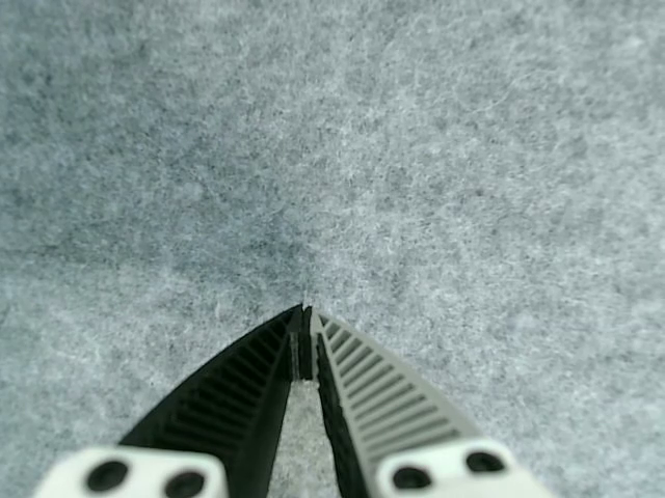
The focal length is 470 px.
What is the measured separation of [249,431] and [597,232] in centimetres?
10.7

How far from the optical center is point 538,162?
12.8cm

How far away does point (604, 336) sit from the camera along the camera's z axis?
0.452 ft

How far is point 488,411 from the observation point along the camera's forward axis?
0.144 meters

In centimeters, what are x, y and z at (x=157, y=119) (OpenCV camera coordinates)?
(-4.4, -3.3, 12.4)

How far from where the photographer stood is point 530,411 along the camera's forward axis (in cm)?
14.4

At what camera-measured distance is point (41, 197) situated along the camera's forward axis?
12.8 centimetres

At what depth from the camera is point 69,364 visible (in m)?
0.138

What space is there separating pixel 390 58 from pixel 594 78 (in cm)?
5.3

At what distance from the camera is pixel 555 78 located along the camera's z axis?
0.122 meters

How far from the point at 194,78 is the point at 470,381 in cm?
11.5

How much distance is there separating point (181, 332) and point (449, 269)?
0.079 m

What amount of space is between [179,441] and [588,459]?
5.17 inches

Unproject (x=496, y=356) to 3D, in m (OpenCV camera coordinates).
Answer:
(0.051, 0.033, 0.140)

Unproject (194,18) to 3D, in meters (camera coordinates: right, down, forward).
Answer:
(-0.032, -0.057, 0.119)

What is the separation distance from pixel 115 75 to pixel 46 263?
0.055m

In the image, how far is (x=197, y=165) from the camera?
0.417 ft

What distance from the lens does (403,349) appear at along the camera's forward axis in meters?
0.139
